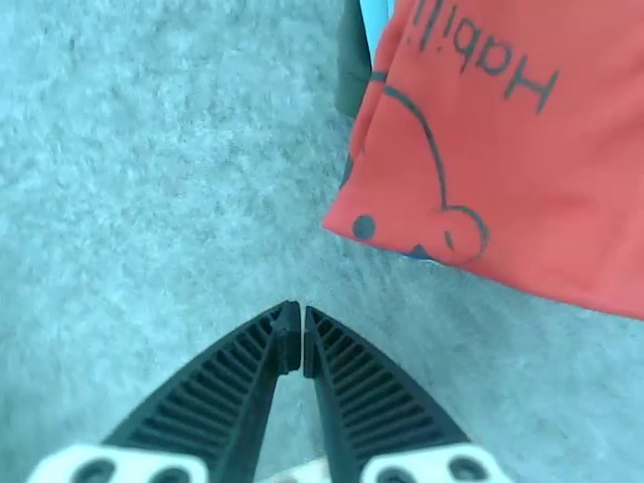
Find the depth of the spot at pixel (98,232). about 253 millimeters
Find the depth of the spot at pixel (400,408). about 91 millimeters
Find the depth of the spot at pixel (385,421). about 88 millimeters
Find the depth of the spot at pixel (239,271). about 252 millimeters
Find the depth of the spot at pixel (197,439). about 83 millimeters
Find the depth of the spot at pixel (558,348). about 249 millimeters
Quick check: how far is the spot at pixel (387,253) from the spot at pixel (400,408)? about 160 millimeters
